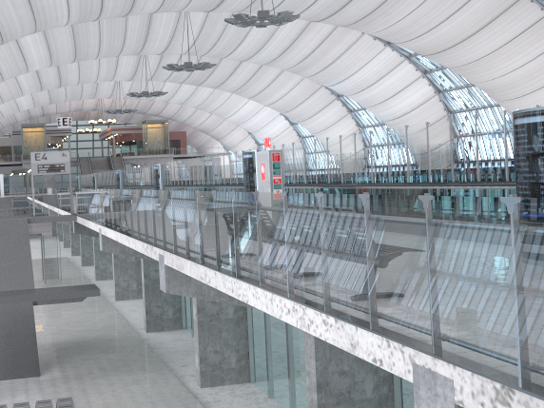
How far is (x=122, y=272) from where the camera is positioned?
44.6 meters

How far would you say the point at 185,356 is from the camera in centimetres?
3011

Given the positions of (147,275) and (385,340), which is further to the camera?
(147,275)

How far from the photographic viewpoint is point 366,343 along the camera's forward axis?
6.71 metres

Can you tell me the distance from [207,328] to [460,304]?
67.9ft

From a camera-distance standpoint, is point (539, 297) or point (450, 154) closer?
point (539, 297)

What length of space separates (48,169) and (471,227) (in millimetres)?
30267

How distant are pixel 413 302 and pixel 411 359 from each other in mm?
419

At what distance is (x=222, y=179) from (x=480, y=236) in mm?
30678

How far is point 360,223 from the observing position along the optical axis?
664 cm

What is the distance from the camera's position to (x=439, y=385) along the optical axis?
5.63m

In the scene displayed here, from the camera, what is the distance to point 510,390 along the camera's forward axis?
486cm

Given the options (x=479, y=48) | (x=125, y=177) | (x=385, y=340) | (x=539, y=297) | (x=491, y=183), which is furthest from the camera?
(x=125, y=177)

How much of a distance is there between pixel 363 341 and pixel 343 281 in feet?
1.77

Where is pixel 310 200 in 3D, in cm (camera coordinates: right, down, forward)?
(35, -4, 767)

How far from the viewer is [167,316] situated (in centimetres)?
3524

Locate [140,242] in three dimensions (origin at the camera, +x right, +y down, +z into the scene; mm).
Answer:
(-2746, 812, 17486)

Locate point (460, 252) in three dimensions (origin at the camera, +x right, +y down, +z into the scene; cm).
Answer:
(115, 29, 524)

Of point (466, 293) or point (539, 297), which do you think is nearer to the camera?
point (539, 297)

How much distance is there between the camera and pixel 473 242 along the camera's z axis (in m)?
5.10

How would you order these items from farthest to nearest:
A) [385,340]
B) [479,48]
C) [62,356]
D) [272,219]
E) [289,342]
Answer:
[479,48], [62,356], [289,342], [272,219], [385,340]

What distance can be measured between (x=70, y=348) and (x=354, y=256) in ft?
87.9

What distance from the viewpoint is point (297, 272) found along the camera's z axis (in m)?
8.13
